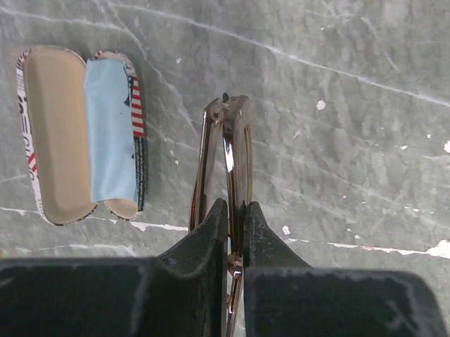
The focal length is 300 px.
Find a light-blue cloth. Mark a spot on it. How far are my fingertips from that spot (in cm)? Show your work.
Where the fingertips would meet: at (240, 206), depth ≈ 14.9 cm
Light-blue cloth: at (105, 78), depth ≈ 26.7 cm
Forward = object depth − fingertip depth = 26.7 − 14.9 = 11.8 cm
Right of the fingertips ≈ -12.4 cm
Down from the fingertips ≈ -9.8 cm
Distance = √(forward² + right² + down²) = √(11.8² + (-12.4)² + (-9.8)²) = 19.7 cm
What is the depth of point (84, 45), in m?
0.299
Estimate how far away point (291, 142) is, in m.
0.251
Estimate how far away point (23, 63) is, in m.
0.233
